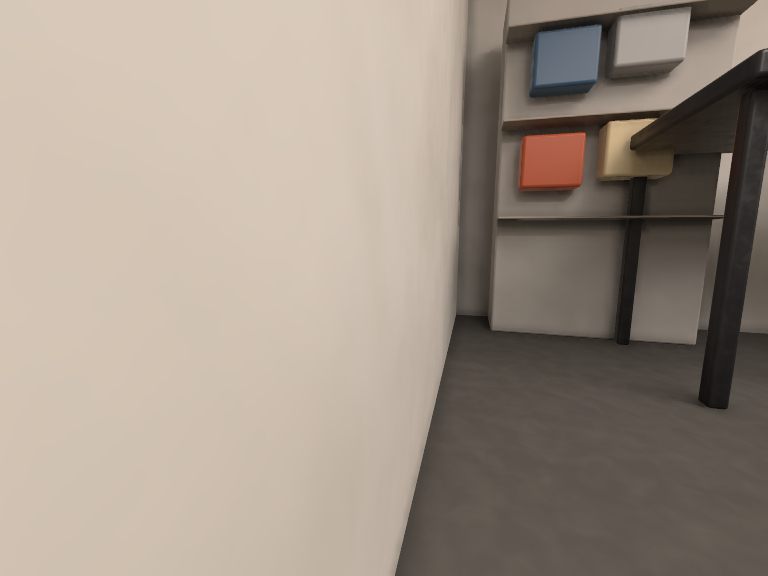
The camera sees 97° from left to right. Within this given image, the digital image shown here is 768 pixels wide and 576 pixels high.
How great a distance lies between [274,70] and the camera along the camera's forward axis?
11.3 cm

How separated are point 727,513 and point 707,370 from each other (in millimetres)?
409

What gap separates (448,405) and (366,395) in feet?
1.88

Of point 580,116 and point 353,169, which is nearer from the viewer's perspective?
point 353,169

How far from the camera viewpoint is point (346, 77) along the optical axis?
17.4cm

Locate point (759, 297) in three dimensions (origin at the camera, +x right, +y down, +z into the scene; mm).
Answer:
(1529, 39, 1393)

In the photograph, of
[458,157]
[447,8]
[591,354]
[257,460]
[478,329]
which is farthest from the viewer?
[478,329]

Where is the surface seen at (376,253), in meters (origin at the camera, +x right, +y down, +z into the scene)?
(-0.005, -0.024, 0.243)

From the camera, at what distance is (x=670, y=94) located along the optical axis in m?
1.14

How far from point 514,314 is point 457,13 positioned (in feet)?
3.27

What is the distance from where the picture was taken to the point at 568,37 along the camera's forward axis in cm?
112.3

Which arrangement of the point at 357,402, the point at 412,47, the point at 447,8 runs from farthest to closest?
the point at 447,8, the point at 412,47, the point at 357,402

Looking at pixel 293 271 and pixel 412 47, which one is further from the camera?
pixel 412 47

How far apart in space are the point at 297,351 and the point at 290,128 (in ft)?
0.28

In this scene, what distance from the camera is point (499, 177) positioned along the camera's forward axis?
51.39 inches

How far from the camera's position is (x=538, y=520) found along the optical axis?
44.3cm

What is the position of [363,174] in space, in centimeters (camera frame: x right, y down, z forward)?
(-1.2, -6.9, 20.7)

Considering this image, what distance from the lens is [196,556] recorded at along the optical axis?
8.9cm

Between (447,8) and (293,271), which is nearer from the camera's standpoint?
(293,271)

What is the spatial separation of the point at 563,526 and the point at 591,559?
0.05 metres

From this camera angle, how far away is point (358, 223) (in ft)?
0.66

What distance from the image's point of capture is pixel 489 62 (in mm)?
1529

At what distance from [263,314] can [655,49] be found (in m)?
1.51
